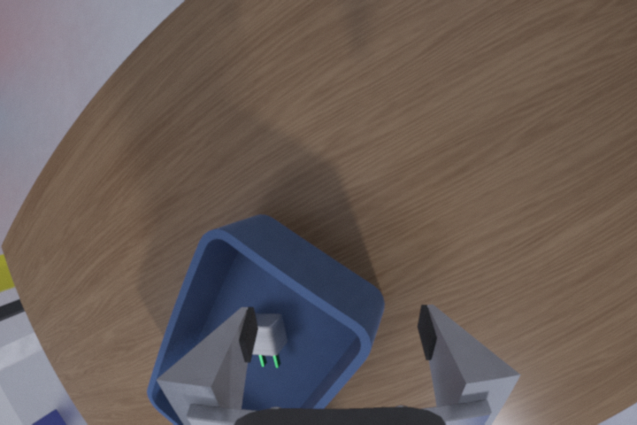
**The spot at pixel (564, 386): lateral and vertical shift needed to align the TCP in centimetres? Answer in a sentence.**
Lining the jaws up with the spot at pixel (564, 386) requires a translation of 18.3 centimetres right and 11.8 centimetres down.

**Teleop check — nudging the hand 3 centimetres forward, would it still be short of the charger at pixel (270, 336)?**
Yes.

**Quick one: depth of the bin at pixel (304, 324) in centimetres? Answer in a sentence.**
The range from the camera to the bin at pixel (304, 324) is 25.6 centimetres.

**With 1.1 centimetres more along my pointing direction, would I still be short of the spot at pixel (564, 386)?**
Yes.

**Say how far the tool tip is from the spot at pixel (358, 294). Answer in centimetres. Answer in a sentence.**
Measured from the fingertips, the spot at pixel (358, 294) is 7.8 centimetres away.

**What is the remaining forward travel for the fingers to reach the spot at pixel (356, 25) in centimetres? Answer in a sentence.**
Counting only the direction the gripper points, the spot at pixel (356, 25) is ahead of the jaw tips by 14.6 centimetres.

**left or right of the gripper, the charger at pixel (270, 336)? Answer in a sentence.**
In this image, the charger at pixel (270, 336) sits on the gripper's left.

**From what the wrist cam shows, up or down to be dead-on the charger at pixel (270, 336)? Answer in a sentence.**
To point straight at the charger at pixel (270, 336), the robot's hand shifts in its camera picture down.

